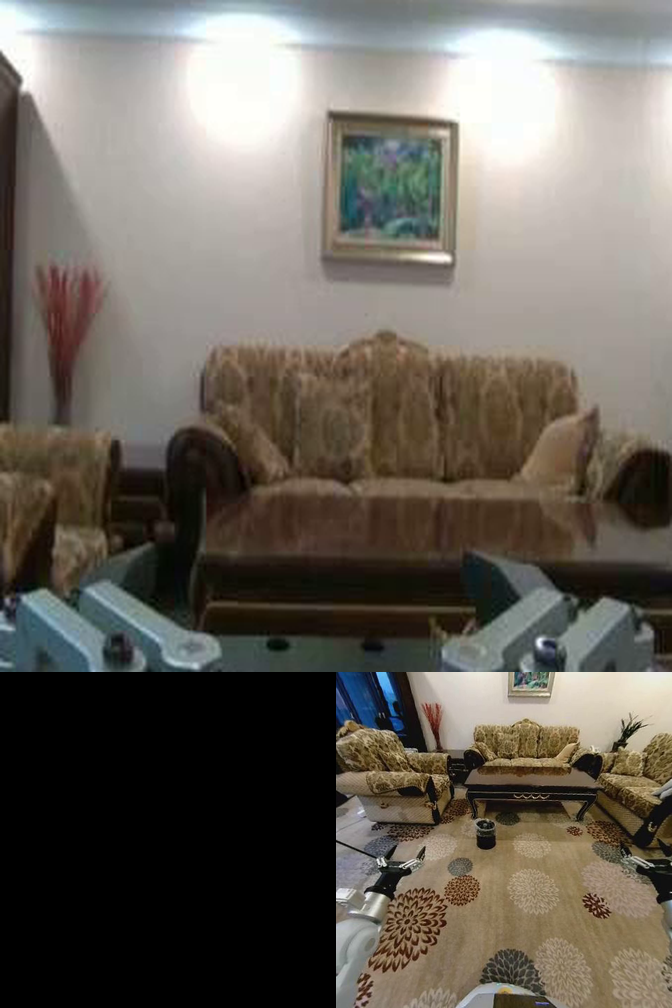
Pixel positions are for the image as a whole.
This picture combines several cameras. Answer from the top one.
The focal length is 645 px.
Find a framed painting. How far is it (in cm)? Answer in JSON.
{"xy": [391, 185], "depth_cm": 378.7}
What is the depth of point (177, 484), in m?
2.804
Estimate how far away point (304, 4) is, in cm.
379.9
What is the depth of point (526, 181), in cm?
383.0
